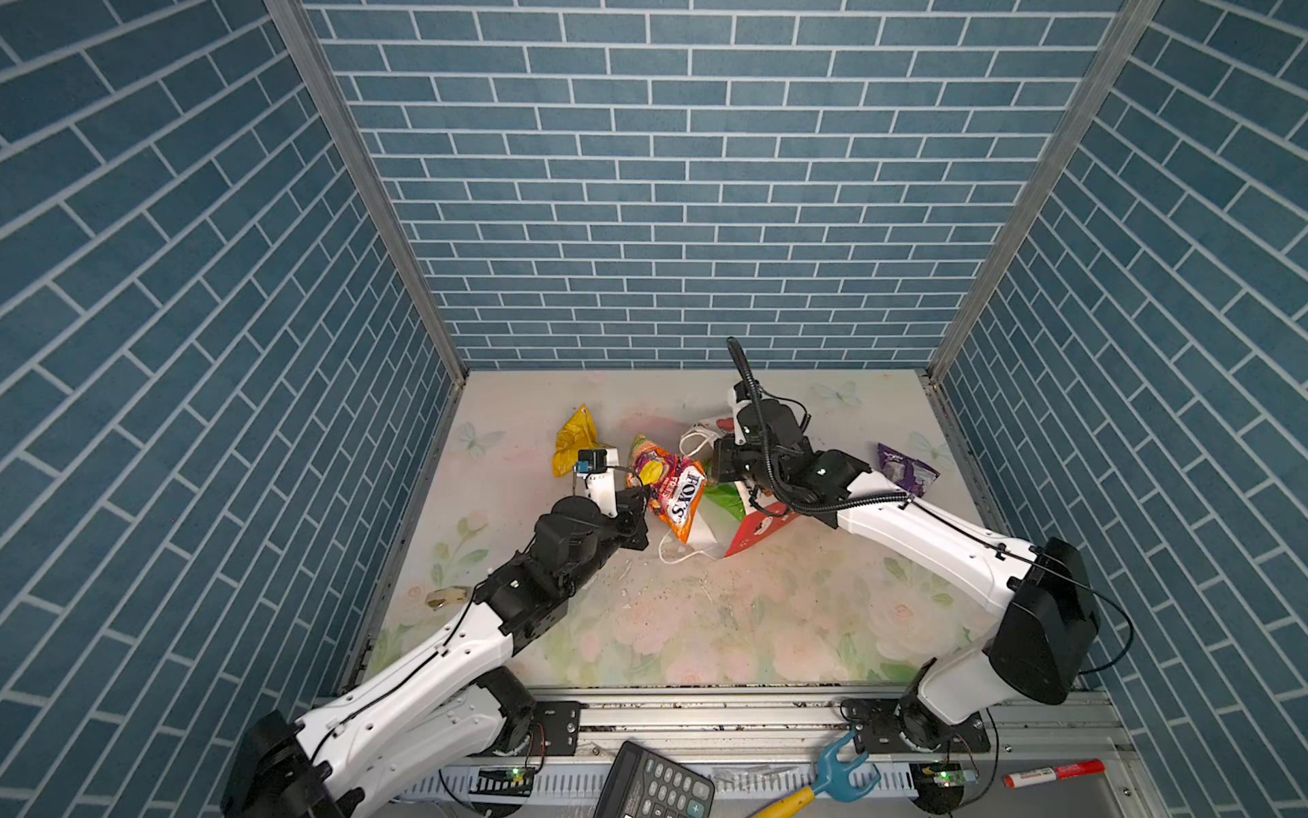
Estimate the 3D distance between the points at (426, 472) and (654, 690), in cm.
68.6
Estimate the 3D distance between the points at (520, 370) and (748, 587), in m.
0.77
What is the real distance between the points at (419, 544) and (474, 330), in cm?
50.7
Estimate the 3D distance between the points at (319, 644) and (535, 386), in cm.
65.7
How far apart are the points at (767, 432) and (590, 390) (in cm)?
71.8
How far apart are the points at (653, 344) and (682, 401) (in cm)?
16.3
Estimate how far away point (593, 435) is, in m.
1.07
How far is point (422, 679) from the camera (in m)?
0.47
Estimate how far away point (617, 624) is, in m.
0.86
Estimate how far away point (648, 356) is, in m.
1.26
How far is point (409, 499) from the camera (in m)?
1.07
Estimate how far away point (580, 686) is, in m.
0.81
